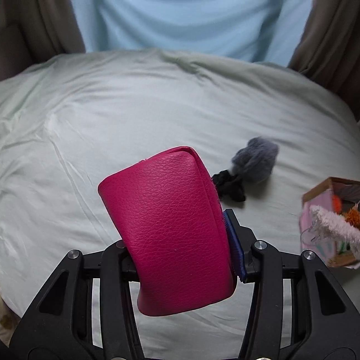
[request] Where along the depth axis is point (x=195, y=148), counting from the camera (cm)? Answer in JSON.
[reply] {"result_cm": 36.8}
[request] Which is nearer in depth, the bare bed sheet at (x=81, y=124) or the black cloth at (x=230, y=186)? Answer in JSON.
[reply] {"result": "black cloth"}
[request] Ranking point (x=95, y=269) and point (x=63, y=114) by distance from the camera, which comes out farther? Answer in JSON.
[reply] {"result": "point (x=63, y=114)"}
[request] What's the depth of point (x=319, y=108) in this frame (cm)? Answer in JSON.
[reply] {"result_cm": 42.7}
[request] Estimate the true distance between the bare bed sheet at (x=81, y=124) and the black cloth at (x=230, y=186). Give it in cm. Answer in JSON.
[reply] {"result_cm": 40.9}
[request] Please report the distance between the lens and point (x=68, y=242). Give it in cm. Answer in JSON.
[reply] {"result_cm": 27.7}
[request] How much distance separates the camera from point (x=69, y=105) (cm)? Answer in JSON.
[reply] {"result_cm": 43.4}
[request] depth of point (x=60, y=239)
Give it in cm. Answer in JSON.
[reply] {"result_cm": 27.8}
